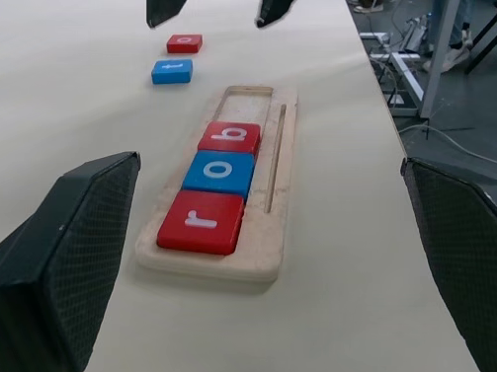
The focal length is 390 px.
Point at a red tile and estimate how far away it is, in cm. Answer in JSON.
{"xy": [184, 43], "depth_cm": 35.1}
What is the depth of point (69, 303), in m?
0.06
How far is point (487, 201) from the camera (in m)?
0.07
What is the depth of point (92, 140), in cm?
22.9
